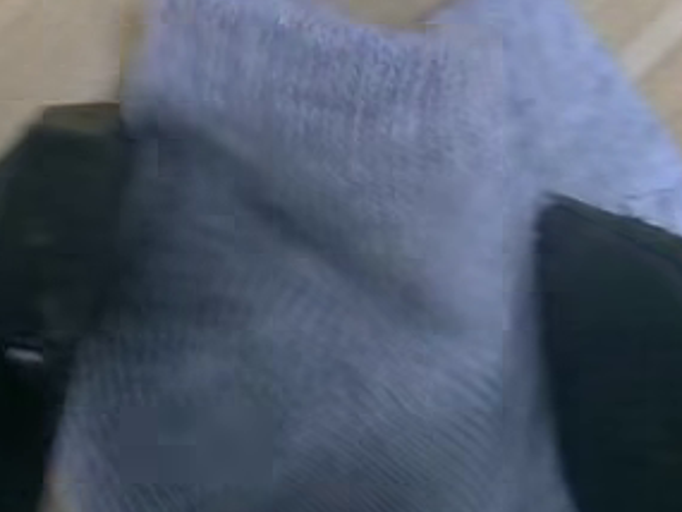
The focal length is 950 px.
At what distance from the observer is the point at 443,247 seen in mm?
92

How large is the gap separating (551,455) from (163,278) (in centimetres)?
4.1

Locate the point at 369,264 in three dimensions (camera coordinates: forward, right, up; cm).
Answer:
(9.3, 0.3, -0.1)

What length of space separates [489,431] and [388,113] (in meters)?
0.032

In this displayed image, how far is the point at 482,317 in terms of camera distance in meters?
0.093

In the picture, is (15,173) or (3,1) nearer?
(15,173)

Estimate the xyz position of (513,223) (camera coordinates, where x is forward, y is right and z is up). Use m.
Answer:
(0.094, 0.017, 0.003)

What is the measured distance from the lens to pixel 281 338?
9.4cm

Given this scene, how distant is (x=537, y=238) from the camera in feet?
0.307

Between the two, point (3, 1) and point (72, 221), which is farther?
point (3, 1)

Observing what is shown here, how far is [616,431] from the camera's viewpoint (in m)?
0.086

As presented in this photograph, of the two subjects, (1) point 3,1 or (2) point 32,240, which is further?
(1) point 3,1

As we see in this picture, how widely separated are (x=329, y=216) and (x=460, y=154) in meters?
0.014

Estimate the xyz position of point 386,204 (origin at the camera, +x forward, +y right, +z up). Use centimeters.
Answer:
(9.0, 0.4, 0.5)

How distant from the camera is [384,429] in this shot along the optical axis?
92mm

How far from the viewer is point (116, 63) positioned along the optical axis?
4.39 inches

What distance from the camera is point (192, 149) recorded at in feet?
0.310

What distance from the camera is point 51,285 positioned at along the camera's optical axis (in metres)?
0.069

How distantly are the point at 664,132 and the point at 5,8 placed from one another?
0.266 ft

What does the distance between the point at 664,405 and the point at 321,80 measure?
1.64 inches

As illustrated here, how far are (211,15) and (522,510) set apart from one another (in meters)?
0.057
